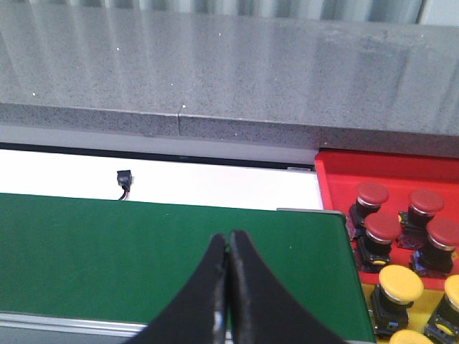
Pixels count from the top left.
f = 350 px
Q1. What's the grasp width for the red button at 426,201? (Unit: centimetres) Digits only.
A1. 4

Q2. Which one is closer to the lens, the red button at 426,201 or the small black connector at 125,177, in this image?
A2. red button

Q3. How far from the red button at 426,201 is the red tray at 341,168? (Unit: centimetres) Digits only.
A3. 17

